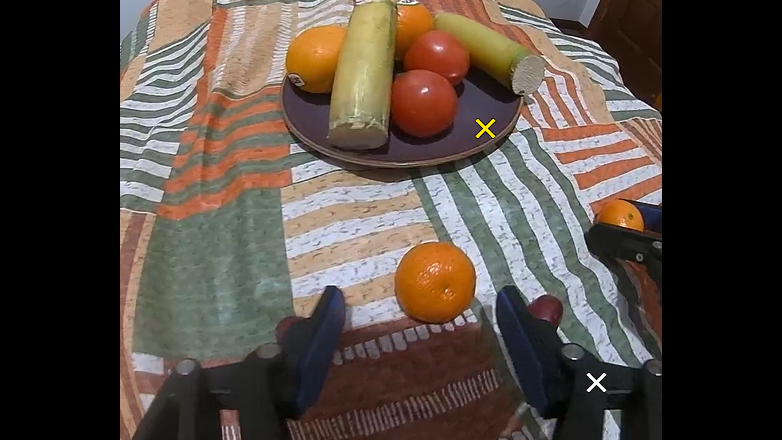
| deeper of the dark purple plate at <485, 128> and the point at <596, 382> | the dark purple plate at <485, 128> |
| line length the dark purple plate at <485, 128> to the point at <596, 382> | 177 mm |
